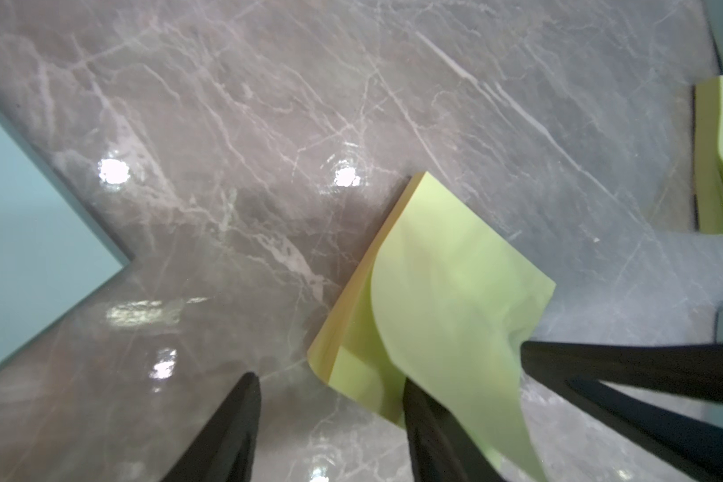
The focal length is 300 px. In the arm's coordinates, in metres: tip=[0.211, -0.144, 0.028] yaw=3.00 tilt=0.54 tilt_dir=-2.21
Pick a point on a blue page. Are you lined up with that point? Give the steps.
Blue page: at (17, 254)
Going straight down, the gripper lands at: (322, 365)
Gap right in the picture ~ -0.087 m
Gap up in the picture ~ 0.041 m
Picture right, in the arm's axes = (cos(yaw), sin(yaw)) = (cos(3.00), sin(3.00)) = (-0.990, 0.141)
Picture up, in the arm's axes = (-sin(yaw), cos(yaw)) = (-0.141, -0.990)
Move = gap right * picture right + gap up * picture up = -0.087 * (-0.990, 0.141) + 0.041 * (-0.141, -0.990) = (0.080, -0.053) m
Goal = tip + move = (0.211, -0.144) + (0.080, -0.053) = (0.291, -0.197) m
Distance to move = sqrt(0.080**2 + (-0.053)**2) = 0.096 m
Lined up (within 0.02 m)? 0.096 >= 0.02, so no
